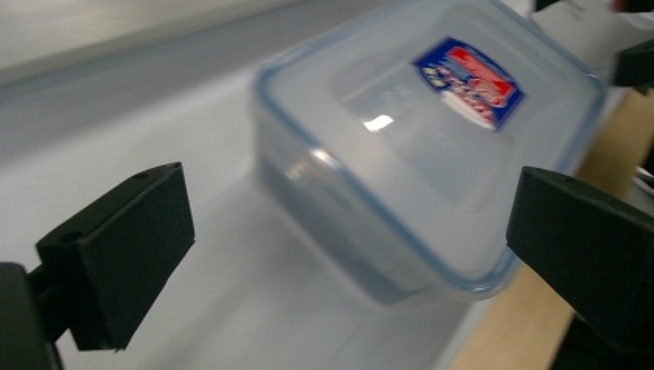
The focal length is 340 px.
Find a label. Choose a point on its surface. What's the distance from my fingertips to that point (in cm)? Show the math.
Where the fingertips would meet: pixel (357, 204), depth ≈ 11.2 cm
Label: pixel (475, 87), depth ≈ 16.0 cm
Ahead = object depth − fingertip depth = 16.0 − 11.2 = 4.8 cm
Right of the fingertips ≈ 6.2 cm
Down from the fingertips ≈ -5.4 cm
Straight-line distance = √(ahead² + right² + down²) = √(4.8² + 6.2² + (-5.4)²) = 9.5 cm
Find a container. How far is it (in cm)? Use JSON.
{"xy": [434, 97], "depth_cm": 14.9}
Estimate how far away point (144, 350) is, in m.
0.133
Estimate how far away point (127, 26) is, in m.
0.195
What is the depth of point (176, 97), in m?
0.198
